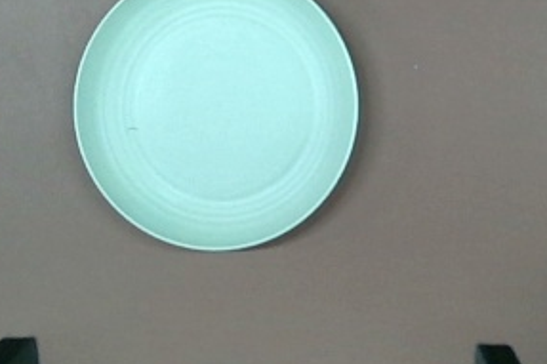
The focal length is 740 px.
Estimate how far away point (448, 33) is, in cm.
58.9
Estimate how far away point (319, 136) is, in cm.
58.7
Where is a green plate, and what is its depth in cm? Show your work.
Pixel: (216, 90)
Endpoints: (75, 107), (357, 107)
Size in pixels = 357 − 75 = 282 px
Actual size ≈ 22.8 cm
Distance from the camera = focal length × actual size ÷ size in pixels = 740 × 22.8 ÷ 282 = 59.8 cm
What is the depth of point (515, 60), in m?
0.585
